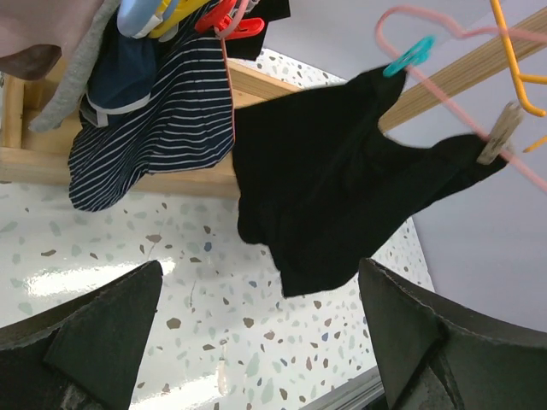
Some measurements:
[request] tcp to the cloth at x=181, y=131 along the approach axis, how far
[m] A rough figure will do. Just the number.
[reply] 0.13
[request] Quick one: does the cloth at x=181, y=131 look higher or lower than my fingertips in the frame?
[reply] Higher.
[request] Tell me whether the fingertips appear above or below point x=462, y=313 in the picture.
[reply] Above.
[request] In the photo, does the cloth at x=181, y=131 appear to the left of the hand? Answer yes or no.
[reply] Yes.
